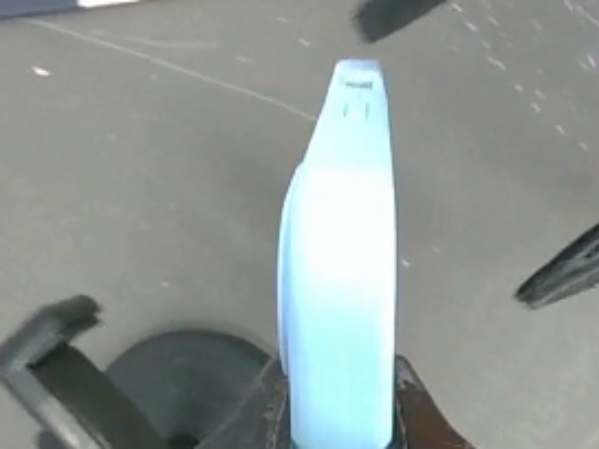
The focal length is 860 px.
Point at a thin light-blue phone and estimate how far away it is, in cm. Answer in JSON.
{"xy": [340, 234], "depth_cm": 10.0}
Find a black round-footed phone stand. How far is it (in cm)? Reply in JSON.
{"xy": [172, 381], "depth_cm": 40.5}
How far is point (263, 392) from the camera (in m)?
0.123
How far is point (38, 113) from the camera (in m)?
0.438
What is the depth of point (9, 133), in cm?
43.8
